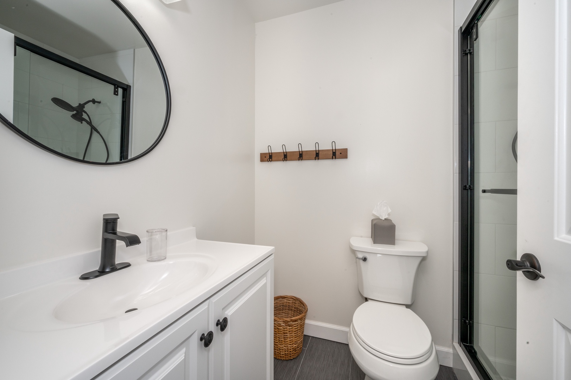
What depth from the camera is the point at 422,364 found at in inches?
39.9

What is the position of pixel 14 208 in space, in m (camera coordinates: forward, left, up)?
(0.66, 0.74, -0.05)

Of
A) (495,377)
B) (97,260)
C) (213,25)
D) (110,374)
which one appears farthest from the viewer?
(213,25)

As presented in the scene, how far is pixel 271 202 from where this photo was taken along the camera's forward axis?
6.44ft

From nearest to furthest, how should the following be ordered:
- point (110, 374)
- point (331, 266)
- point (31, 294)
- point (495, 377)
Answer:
point (110, 374) < point (31, 294) < point (495, 377) < point (331, 266)

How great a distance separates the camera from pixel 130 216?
96 centimetres

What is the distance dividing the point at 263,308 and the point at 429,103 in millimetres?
1601

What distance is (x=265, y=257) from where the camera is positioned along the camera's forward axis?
1.02m

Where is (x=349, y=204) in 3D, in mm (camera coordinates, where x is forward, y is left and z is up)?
(1742, -469, -106)

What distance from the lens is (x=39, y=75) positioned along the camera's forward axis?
72 centimetres

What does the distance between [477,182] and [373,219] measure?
60 cm

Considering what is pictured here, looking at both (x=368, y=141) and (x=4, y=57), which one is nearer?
(x=4, y=57)

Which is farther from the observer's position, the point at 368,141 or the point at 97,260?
the point at 368,141

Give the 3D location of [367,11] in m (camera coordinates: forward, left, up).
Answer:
(1.71, -0.59, 1.28)

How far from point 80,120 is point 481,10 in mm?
1896

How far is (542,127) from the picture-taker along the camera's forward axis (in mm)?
623

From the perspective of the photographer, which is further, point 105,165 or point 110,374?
point 105,165

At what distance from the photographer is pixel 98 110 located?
2.85 feet

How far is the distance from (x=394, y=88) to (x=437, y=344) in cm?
173

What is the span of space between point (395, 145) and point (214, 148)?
3.97 feet

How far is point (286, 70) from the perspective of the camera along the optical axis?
192cm

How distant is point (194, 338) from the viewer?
0.63 metres

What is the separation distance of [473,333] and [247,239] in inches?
60.2
